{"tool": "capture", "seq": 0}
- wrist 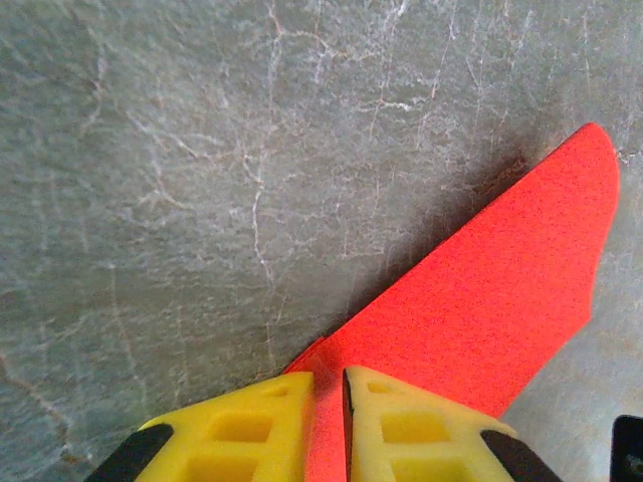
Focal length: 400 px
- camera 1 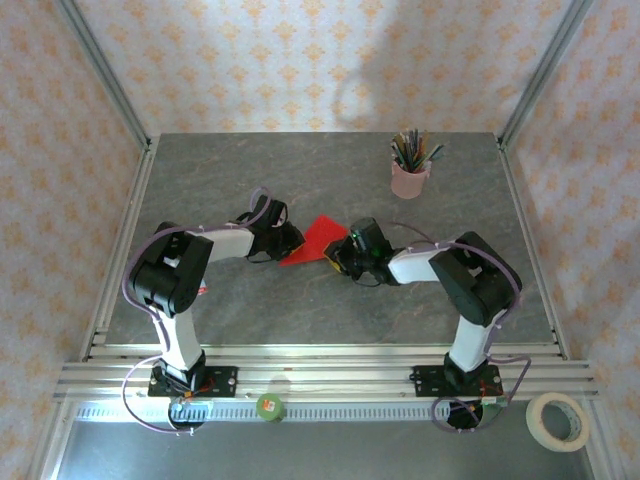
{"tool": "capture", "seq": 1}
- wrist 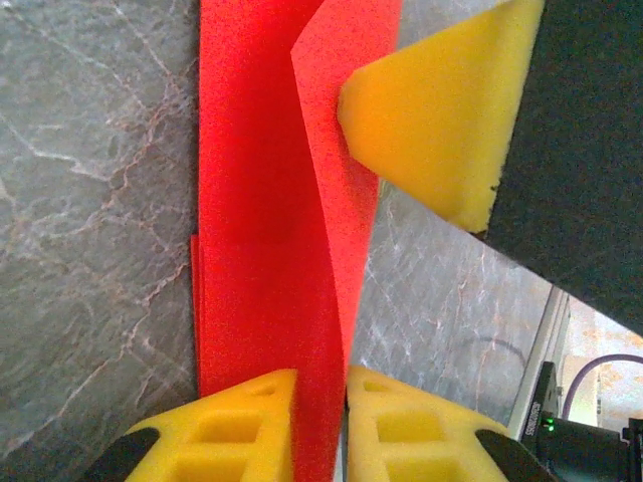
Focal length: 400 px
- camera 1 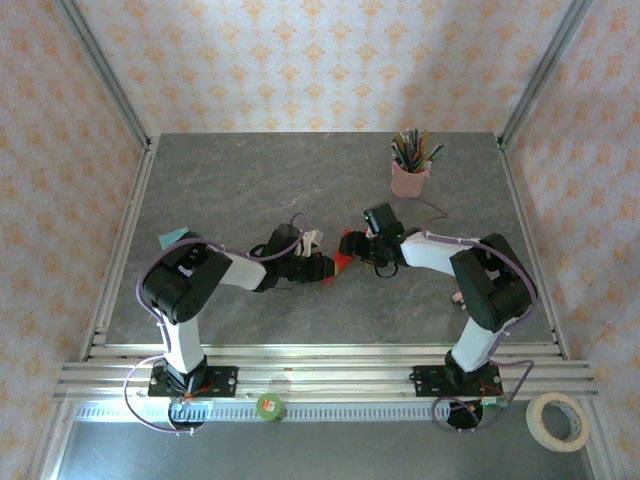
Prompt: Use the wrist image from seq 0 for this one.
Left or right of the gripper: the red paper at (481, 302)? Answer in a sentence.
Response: With the gripper as reference, the red paper at (481, 302) sits to the right.

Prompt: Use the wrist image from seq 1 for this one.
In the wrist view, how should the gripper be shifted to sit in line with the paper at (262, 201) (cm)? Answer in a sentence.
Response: Aiming the tool tip at the paper at (262, 201) without moving forward requires 1.4 centimetres left and 4.0 centimetres up.

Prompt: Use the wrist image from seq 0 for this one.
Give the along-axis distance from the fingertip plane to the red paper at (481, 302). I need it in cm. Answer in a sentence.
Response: Counting only the direction the gripper points, the red paper at (481, 302) is ahead of the jaw tips by 3.6 centimetres.

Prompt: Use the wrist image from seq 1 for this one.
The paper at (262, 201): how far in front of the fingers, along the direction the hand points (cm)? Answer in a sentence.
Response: Ignoring sideways offset, the paper at (262, 201) is ahead of the fingertips along the approach axis by 1.9 centimetres.

